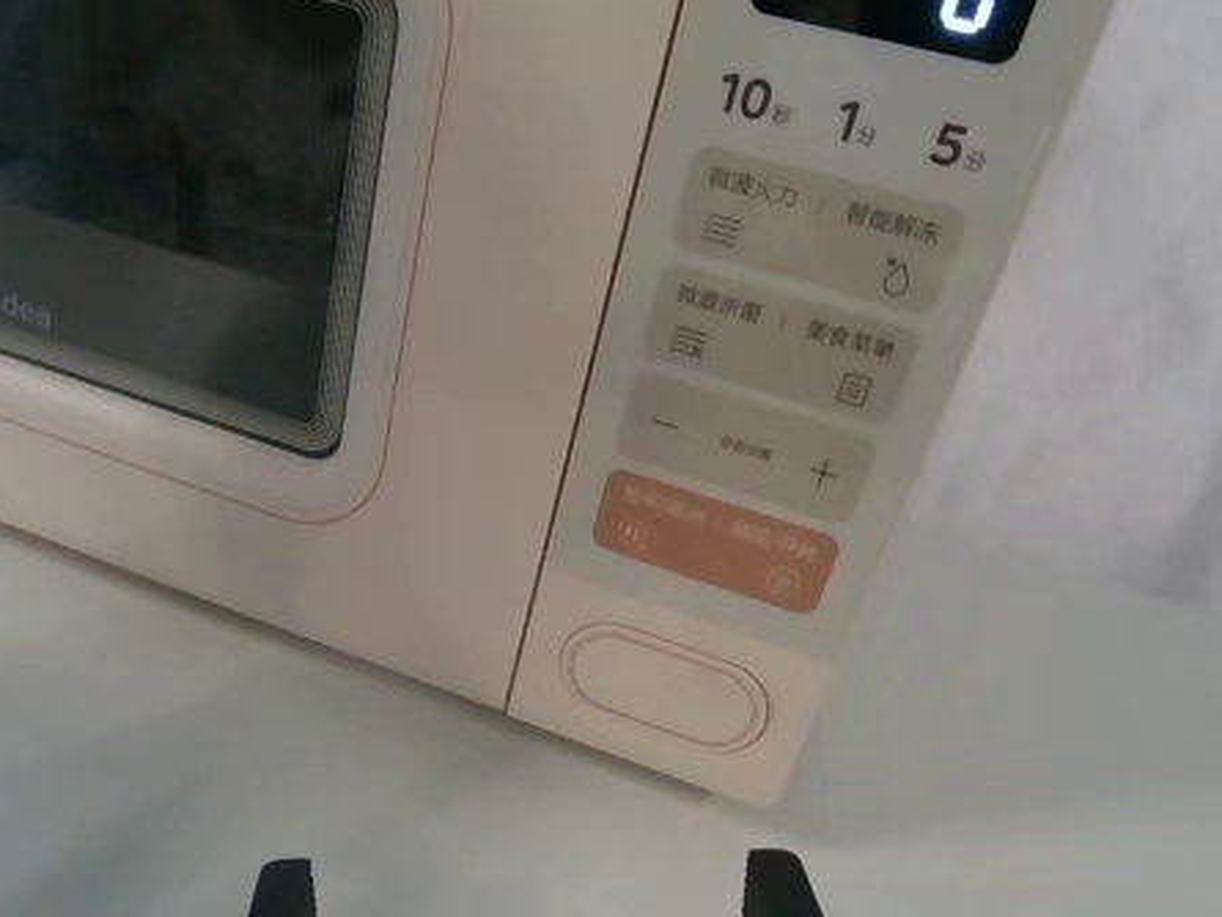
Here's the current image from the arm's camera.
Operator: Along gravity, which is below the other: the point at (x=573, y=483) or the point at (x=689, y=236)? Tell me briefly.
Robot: Of the point at (x=573, y=483) and the point at (x=689, y=236), the point at (x=573, y=483) is lower.
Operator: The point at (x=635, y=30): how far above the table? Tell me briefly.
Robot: The point at (x=635, y=30) is 198 mm above the table.
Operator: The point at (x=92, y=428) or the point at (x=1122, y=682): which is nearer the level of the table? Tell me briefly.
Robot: Of the point at (x=92, y=428) and the point at (x=1122, y=682), the point at (x=1122, y=682) is lower.
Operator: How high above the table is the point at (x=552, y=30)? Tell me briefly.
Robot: Measured up from the table, the point at (x=552, y=30) is at 194 mm.
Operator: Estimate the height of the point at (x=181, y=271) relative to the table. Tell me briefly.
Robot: The point at (x=181, y=271) is 113 mm above the table.
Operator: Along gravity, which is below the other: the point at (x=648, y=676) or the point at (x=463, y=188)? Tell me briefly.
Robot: The one that's lower is the point at (x=648, y=676).
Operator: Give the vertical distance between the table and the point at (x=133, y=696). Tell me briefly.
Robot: Measured up from the table, the point at (x=133, y=696) is at 0 mm.
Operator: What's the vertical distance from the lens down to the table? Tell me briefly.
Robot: The camera is 207 mm above the table.
